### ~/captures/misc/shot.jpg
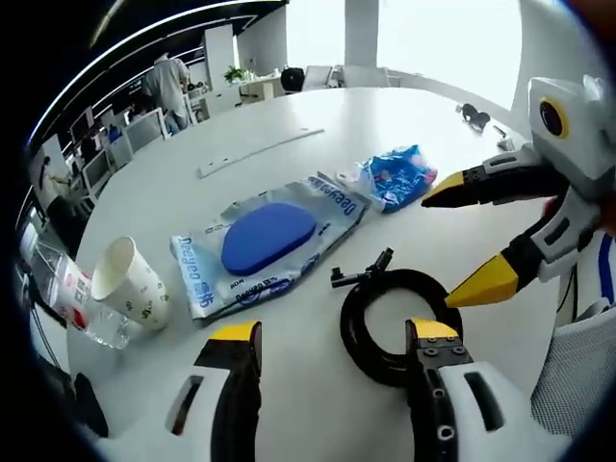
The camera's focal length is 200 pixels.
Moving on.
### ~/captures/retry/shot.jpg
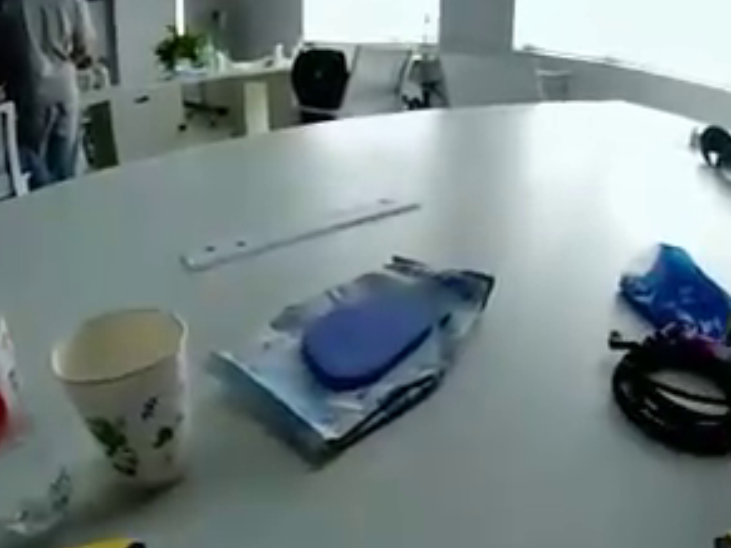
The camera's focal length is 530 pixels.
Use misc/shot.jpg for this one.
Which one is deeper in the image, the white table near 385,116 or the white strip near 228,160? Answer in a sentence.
Of the two, the white strip near 228,160 and the white table near 385,116, the farther is the white table.
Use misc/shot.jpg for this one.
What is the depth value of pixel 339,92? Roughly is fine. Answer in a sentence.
Pixel 339,92 has a depth from the camera of 82 cm.
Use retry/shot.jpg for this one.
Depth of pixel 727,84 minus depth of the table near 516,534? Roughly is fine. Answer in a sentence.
From the viewpoint, pixel 727,84 is farther than the table near 516,534 by approximately 162 cm.
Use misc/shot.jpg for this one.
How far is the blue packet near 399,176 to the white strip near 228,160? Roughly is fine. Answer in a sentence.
The straight-line distance between the blue packet near 399,176 and the white strip near 228,160 is 32 cm.
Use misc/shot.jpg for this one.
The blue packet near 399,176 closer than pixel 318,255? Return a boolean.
false
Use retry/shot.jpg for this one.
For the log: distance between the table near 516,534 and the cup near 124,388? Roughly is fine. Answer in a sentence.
The direct distance between the table near 516,534 and the cup near 124,388 works out to 20 cm.
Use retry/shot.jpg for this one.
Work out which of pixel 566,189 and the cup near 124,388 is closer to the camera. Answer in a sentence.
Of pixel 566,189 and the cup near 124,388, the one in front from the camera's view is the cup near 124,388.
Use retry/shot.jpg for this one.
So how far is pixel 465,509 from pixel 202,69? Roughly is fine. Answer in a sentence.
From pixel 465,509 to pixel 202,69 it is 361 cm.
